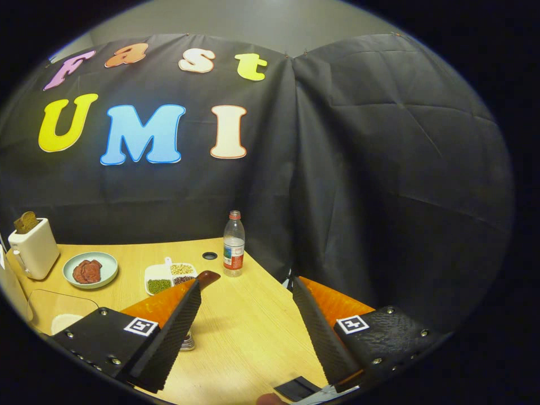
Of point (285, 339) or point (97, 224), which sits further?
point (97, 224)

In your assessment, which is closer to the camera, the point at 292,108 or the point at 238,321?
the point at 238,321

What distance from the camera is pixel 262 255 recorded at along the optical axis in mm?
864

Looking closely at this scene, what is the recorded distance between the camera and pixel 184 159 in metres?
0.67

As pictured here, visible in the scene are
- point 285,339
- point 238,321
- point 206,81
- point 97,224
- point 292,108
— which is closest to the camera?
point 285,339

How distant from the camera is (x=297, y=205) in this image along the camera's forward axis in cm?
79.9

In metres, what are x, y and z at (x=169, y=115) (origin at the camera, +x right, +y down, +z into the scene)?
(-0.409, -0.427, 0.589)

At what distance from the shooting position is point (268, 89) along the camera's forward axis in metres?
0.79

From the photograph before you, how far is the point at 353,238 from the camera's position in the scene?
0.63m

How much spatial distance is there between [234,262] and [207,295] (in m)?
0.13

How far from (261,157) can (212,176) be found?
0.26 m

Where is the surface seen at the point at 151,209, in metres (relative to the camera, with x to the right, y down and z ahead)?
(-0.486, 0.031, 0.624)

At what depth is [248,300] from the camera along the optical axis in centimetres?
39.0

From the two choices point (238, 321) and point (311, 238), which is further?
point (311, 238)

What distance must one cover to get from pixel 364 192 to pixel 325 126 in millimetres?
384

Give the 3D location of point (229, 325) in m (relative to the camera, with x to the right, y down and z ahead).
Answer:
(-0.076, 0.298, 0.293)

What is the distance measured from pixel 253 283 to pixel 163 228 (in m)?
0.47

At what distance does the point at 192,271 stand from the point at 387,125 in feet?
2.85

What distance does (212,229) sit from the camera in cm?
78.7

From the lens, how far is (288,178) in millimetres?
842

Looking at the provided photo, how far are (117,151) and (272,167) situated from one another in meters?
0.70

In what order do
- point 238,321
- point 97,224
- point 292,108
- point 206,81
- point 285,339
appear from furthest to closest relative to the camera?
point 292,108, point 206,81, point 97,224, point 238,321, point 285,339

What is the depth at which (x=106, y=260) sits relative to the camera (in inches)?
14.83
